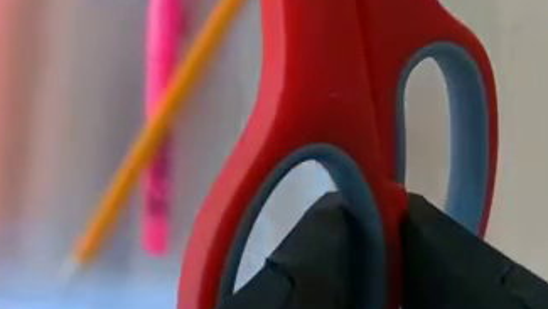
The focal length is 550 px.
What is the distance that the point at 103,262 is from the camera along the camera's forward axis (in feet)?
0.75

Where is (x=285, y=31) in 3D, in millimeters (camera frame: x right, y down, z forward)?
(2, -19, 83)

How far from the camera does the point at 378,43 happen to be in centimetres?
9.2

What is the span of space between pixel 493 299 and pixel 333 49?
0.145ft

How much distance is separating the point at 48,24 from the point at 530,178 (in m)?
0.20

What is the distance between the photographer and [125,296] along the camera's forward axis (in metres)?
0.23

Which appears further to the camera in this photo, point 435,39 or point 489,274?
point 435,39

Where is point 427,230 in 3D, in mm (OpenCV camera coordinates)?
(25, 12, 86)

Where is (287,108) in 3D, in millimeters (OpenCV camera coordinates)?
(2, -7, 83)

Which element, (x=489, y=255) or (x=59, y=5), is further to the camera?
(x=59, y=5)

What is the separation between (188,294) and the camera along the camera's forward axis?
0.284ft

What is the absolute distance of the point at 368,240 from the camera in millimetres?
91

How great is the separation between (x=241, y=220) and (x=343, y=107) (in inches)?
0.94

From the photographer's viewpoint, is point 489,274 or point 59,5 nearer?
point 489,274

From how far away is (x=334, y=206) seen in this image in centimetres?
9.7

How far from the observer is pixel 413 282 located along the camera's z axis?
0.292ft

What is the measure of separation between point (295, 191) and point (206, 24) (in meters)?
0.08

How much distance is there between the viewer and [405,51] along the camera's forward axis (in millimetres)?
96

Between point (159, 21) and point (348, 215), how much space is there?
149 millimetres

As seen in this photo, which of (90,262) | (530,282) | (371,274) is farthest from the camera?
(90,262)

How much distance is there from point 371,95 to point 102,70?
166 mm

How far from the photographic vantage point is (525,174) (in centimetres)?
20.6

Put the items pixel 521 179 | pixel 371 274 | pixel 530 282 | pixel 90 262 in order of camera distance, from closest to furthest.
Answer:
pixel 530 282
pixel 371 274
pixel 521 179
pixel 90 262
